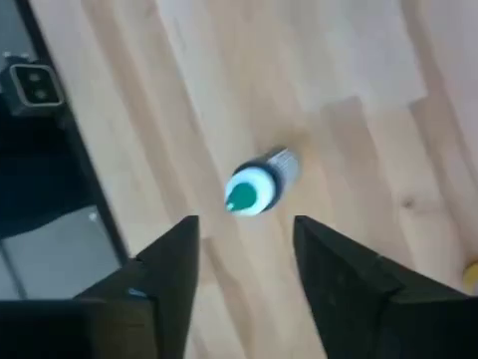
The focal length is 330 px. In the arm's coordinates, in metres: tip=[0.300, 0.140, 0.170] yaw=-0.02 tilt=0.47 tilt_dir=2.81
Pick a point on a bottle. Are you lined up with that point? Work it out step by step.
Bottle: pixel (265, 178)
Where the gripper would land: (331, 158)
Error right in the picture ≈ -0.026 m
Error up in the picture ≈ -0.001 m
Picture right, in the arm's axes = (cos(yaw), sin(yaw)) = (cos(-0.02), sin(-0.02)) = (1.000, -0.020)
Picture up, in the arm's axes = (-sin(yaw), cos(yaw)) = (0.020, 1.000)
Move = error right × picture right + error up × picture up = -0.026 × (1.000, -0.020) + (-0.001) × (0.020, 1.000) = (-0.026, 0.000) m
Target = tip + move = (0.300, 0.140) + (-0.026, 0.000) = (0.274, 0.140) m
Distance to move = √((-0.026)² + 0.000²) = 0.026 m
Lined up (within 0.02 m)? 0.026 ≥ 0.02, so no
